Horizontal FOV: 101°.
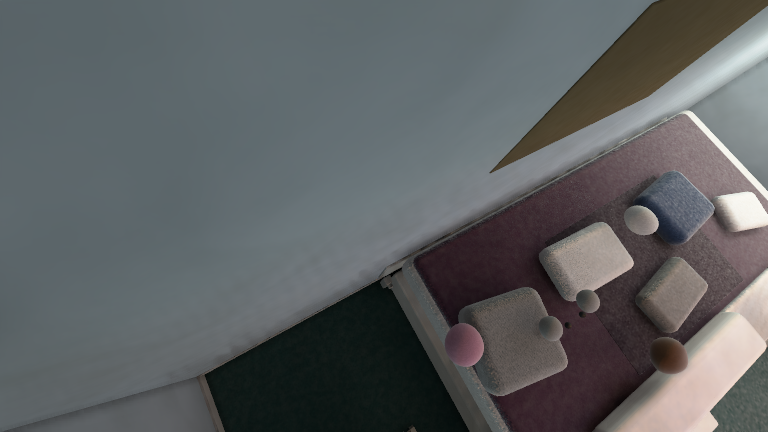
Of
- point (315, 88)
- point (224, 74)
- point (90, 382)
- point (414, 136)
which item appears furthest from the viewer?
point (90, 382)

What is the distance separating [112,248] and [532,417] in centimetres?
184.1

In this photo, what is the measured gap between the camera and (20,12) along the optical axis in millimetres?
159

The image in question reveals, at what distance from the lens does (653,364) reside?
5.179 ft

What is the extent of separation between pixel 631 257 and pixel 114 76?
232.0cm

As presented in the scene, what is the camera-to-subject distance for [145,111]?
240 millimetres

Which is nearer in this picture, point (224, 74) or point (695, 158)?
point (224, 74)

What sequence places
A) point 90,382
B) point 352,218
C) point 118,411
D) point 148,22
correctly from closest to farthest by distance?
point 148,22, point 352,218, point 90,382, point 118,411

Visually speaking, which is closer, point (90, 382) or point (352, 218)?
point (352, 218)

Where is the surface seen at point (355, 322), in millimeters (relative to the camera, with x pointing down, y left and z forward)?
(800, 214, 2382)

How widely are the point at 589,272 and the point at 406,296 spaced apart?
1.10 meters

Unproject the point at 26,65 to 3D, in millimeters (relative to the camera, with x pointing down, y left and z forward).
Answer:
(-85, 201, 179)

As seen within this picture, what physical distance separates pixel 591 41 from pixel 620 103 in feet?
2.66

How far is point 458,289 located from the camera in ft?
5.66

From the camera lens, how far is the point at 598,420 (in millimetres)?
1597

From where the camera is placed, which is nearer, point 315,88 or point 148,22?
point 148,22

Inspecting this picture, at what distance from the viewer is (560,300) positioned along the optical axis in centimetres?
179.7

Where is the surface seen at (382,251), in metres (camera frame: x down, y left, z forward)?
(0.157, 0.007, 1.405)

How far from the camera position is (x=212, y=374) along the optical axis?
2.12 m

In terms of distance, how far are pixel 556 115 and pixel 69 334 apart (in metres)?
1.13

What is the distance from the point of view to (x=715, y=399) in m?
1.59

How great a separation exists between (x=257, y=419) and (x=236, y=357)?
417 mm

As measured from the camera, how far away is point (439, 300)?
1.70 metres
